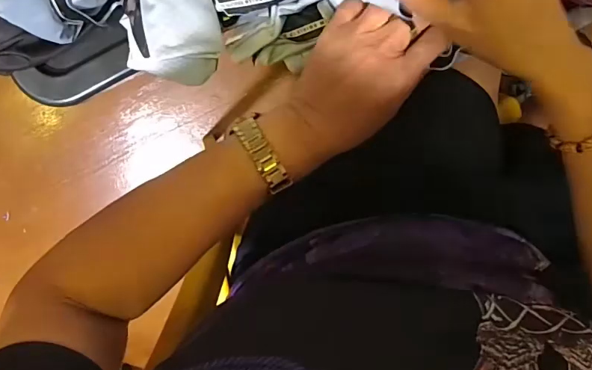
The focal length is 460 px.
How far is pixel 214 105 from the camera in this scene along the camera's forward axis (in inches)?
34.99

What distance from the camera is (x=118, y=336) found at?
28.0 cm

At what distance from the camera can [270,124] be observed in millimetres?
310

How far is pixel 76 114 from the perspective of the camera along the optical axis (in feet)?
2.839

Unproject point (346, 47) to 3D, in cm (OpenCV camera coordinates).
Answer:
(3.4, -9.1, 29.6)

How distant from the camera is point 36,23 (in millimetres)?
337

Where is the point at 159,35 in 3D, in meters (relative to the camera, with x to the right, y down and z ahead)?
(-0.117, -0.123, 0.359)

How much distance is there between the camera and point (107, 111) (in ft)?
2.837

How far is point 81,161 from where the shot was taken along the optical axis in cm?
89.2

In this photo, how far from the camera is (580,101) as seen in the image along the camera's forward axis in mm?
225

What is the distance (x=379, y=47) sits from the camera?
29.0 cm
